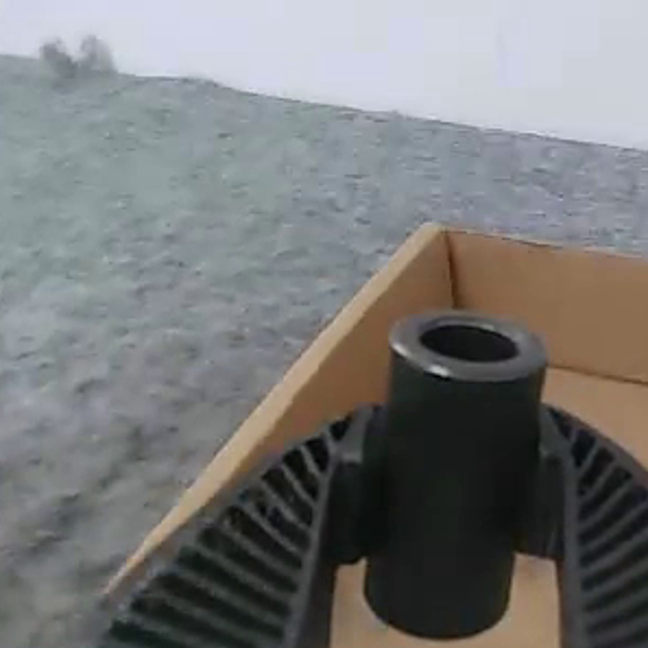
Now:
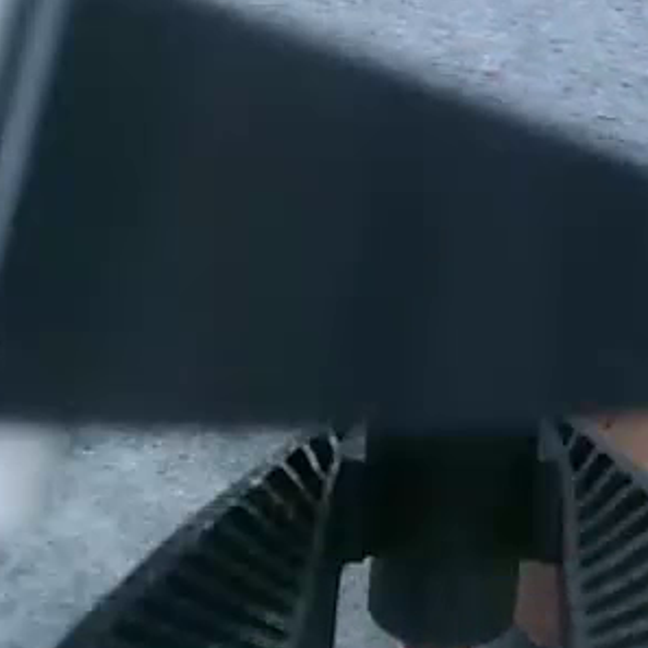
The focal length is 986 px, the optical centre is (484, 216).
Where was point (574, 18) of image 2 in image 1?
[256, 156]
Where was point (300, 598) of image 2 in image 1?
on the gripper
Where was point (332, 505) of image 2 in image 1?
on the gripper
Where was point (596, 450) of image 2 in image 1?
on the gripper
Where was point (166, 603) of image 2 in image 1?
on the gripper
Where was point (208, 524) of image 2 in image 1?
on the gripper
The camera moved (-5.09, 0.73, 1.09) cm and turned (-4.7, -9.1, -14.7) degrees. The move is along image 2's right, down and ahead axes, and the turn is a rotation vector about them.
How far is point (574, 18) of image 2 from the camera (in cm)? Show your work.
Match in image 1: (256, 156)
Lens distortion: small
Corrected for the turn = (256, 156) rotated by (4.7, 9.1, 14.7) degrees = (446, 42)
Disparity in x = 446 - 574 = -128 px
Pixels from centre = 446 - 484 = -38 px
Depth = (focal length * move right - pixels from centre * move ahead) / disparity = (986 * (-5.09) - (-38) * 1.09) / (-128) = (-5018.74 - (-41.42)) / (-128) = -4977.32 / (-128) = 38.9 cm
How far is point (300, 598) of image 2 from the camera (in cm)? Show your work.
Match in image 1: it moves with the camera, so can't triangulate
Depth: about 9.1 cm
